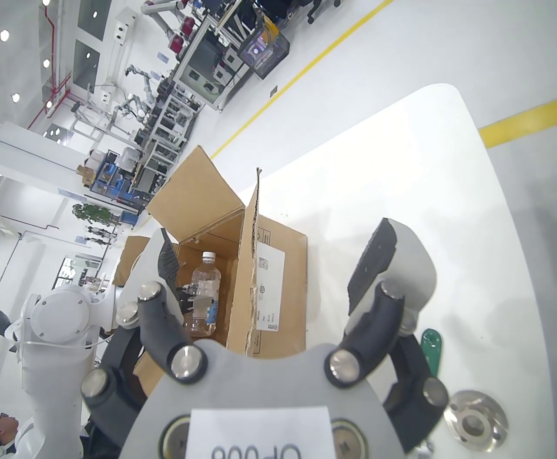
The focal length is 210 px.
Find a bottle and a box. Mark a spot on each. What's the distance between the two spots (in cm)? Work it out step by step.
Bottle: at (200, 322), depth ≈ 47.7 cm
Box: at (270, 247), depth ≈ 34.9 cm
Offset across the image ≈ 24.7 cm
Depth offset = 47.7 - 34.9 = 12.8 cm
Straight-line distance = √(offset across the image² + depth offset²) = √(24.7² + 12.8²) = 27.8 cm
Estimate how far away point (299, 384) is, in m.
0.054
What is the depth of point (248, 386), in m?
0.054
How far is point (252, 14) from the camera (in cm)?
231.2
